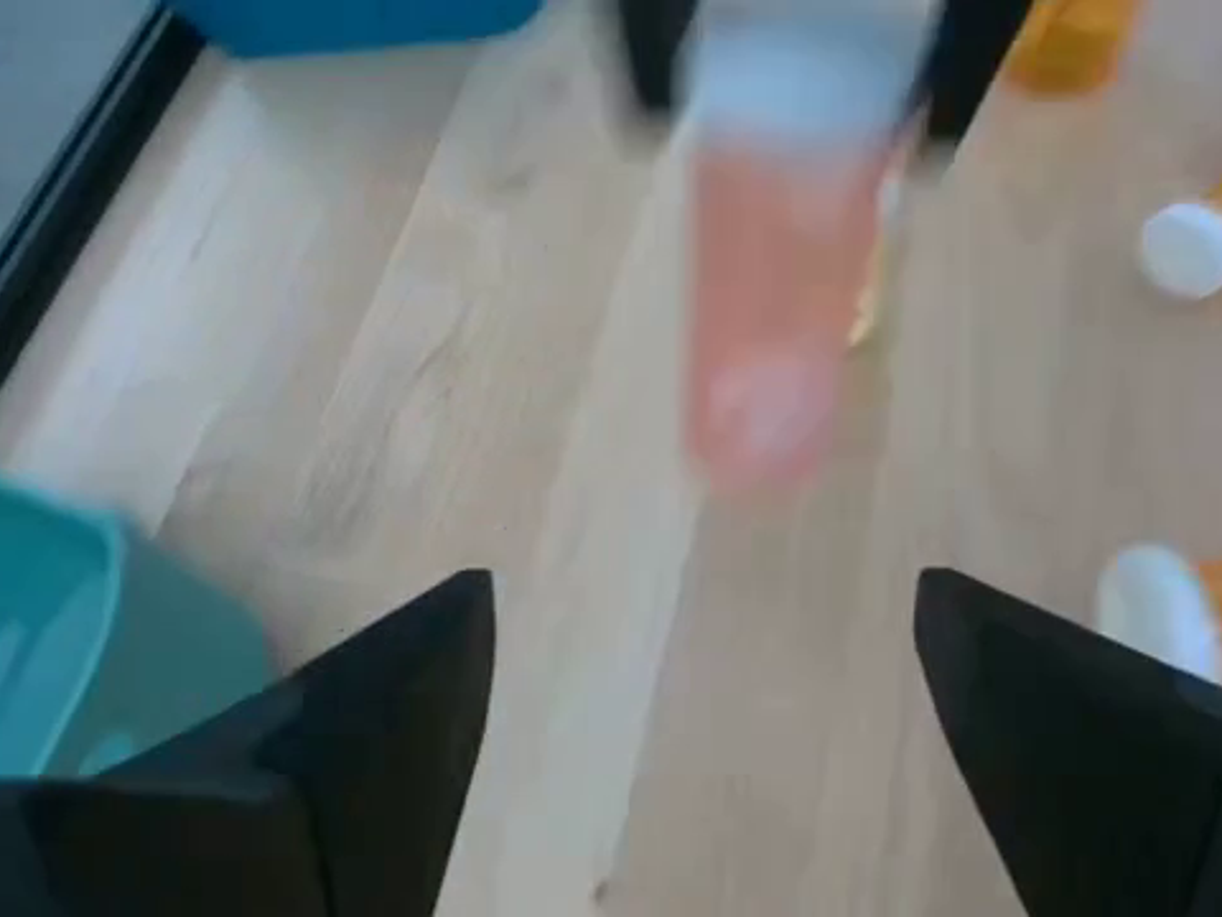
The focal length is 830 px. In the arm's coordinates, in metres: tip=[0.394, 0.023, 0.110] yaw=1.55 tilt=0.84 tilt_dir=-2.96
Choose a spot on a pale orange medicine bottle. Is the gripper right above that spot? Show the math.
Pale orange medicine bottle: pixel (1207, 233)
Where the gripper would land: (774, 742)
Error right in the image ≈ 0.123 m
Error up in the image ≈ 0.119 m
Image right, in the arm's axes = (cos(yaw), sin(yaw)) = (cos(1.55), sin(1.55)) = (0.021, 1.000)
Image up, in the arm's axes = (-sin(yaw), cos(yaw)) = (-1.000, 0.021)
Move = error right * image right + error up * image up = 0.123 * (0.021, 1.000) + 0.119 * (-1.000, 0.021) = (-0.116, 0.125) m
Goal = tip + move = (0.394, 0.023) + (-0.116, 0.125) = (0.278, 0.148) m
Length of the move = sqrt((-0.116)^2 + 0.125^2) = 0.171 m
Lined up (within 0.02 m)? 0.171 >= 0.02, so no
